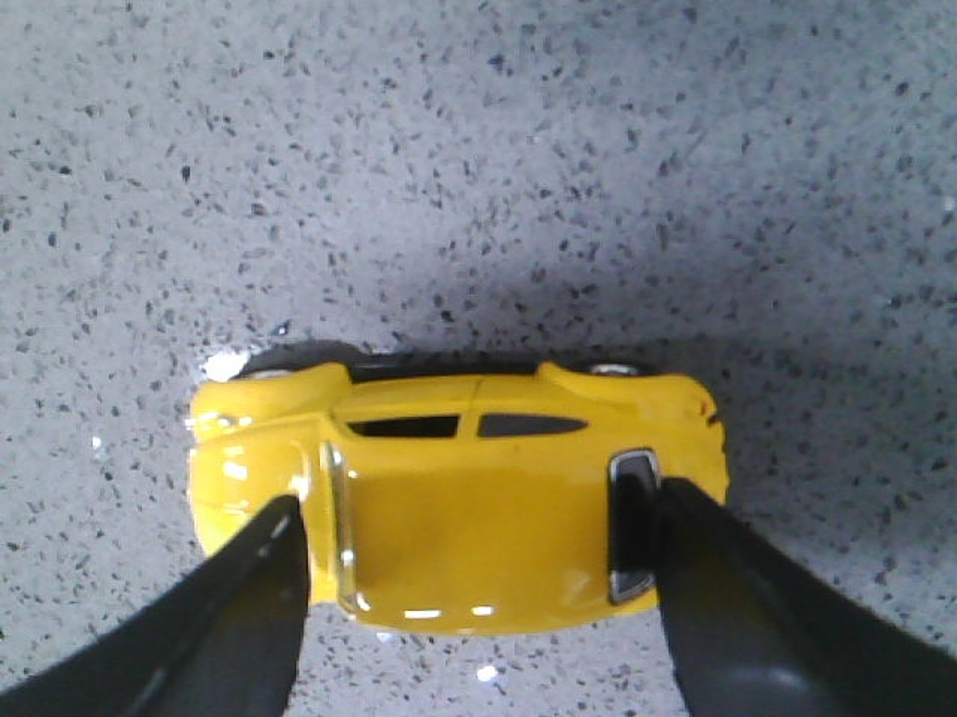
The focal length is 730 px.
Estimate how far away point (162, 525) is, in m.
0.165
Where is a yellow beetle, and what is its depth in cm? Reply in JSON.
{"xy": [459, 493], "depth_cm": 11.9}
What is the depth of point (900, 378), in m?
0.146
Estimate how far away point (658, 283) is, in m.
0.147
